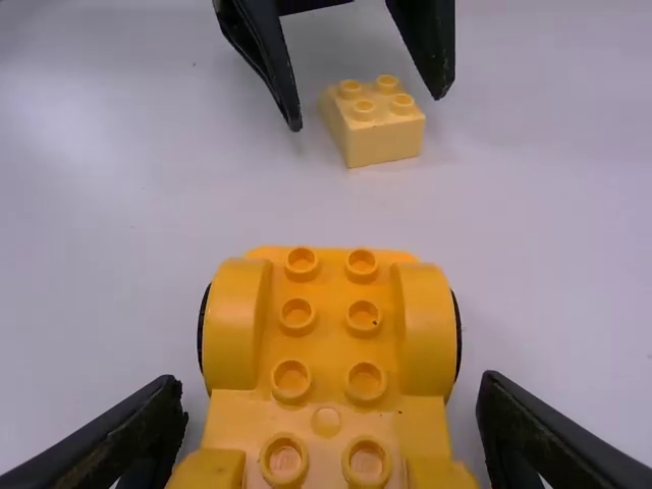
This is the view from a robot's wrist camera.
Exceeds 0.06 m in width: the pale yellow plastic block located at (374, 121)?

No

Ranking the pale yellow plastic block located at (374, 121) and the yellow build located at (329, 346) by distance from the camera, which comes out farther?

The pale yellow plastic block

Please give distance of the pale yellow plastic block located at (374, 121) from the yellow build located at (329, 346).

10.2 cm

